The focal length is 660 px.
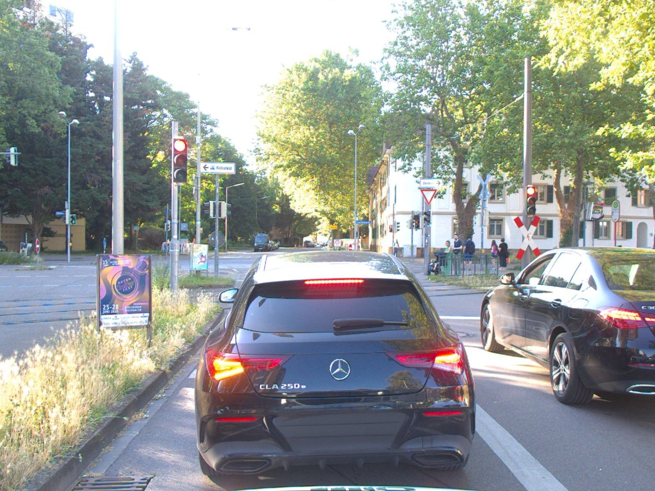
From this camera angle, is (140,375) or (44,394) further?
(140,375)

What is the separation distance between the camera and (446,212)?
58.3m

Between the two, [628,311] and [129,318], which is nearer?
[628,311]

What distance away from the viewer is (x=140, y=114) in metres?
61.7

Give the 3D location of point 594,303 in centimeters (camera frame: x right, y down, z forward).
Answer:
(243, 51, 604)

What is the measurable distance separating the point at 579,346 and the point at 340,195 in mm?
61313

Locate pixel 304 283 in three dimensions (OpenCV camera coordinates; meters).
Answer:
(-0.14, 0.22, 4.05)

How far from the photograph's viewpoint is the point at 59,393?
18.1 feet

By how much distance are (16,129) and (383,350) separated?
183 ft

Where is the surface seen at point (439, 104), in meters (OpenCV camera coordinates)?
(8.35, -10.07, 49.40)

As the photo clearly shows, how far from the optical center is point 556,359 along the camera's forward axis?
6.54 metres

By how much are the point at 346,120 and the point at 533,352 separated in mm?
55257

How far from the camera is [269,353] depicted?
365 cm

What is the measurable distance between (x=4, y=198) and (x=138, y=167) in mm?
11299

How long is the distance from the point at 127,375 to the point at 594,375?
4246 mm

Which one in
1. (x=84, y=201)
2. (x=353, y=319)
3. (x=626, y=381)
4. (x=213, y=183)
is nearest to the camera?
(x=353, y=319)

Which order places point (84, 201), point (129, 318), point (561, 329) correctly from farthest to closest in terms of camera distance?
point (84, 201) > point (129, 318) > point (561, 329)

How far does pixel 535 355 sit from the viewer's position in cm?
769

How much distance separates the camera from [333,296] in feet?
12.9

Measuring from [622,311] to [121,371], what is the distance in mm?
4493

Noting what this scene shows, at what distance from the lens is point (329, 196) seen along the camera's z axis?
64778mm

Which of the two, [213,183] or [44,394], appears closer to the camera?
[44,394]

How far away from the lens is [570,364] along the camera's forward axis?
20.5 ft
